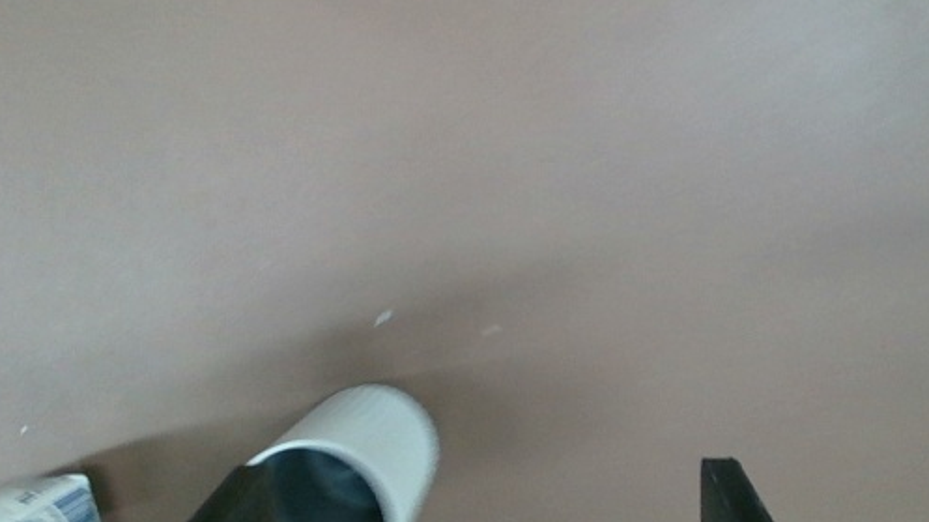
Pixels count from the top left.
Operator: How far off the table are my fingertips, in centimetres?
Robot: 24.8 centimetres
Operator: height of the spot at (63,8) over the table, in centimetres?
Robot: 0.0 centimetres
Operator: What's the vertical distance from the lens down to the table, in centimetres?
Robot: 40.5 centimetres
